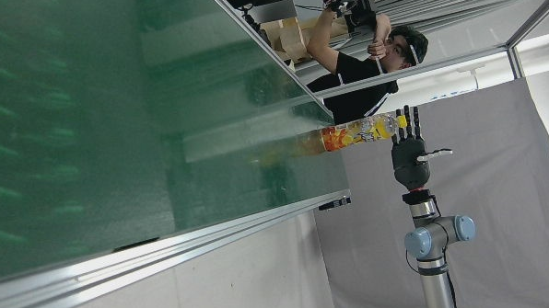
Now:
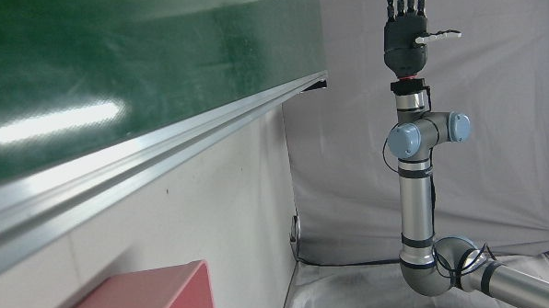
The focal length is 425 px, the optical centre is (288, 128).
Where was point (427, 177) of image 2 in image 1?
[444, 274]
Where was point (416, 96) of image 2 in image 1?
[426, 204]
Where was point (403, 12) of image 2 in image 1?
[404, 137]
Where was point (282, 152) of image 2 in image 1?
[319, 265]
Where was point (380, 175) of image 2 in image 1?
[412, 281]
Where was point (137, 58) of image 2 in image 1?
[242, 186]
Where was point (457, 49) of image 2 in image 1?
[460, 162]
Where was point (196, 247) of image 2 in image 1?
out of view
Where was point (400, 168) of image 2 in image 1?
[419, 268]
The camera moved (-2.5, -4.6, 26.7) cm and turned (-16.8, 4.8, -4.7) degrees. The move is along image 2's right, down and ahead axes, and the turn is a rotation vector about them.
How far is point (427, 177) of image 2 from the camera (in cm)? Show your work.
Same point in image 1: (444, 274)
Lens distortion: small
Without the rotation = (444, 274) rotated by (16.8, -4.8, 4.7) degrees = (391, 152)
Disparity in x = 391 - 427 = -36 px
Pixels from centre = 391 - 288 = 103 px
Depth = (focal length · move right - pixels from centre · move ahead) / disparity = (425 · (-2.5) - 103 · 26.7) / (-36) = (-1062.5 - 2750.1) / (-36) = -3812.6 / (-36) = 105.9 cm
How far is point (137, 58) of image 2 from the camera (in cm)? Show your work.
Same point in image 1: (242, 186)
Lens distortion: small
Without the rotation = (242, 186) rotated by (16.8, -4.8, 4.7) degrees = (206, 55)
Disparity in x = 206 - 137 = 69 px
Pixels from centre = 206 - 288 = -82 px
Depth = (focal length · move right - pixels from centre · move ahead) / disparity = (425 · (-2.5) - (-82) · 26.7) / 69 = (-1062.5 - (-2189.4)) / 69 = 1126.9 / 69 = 16.3 cm
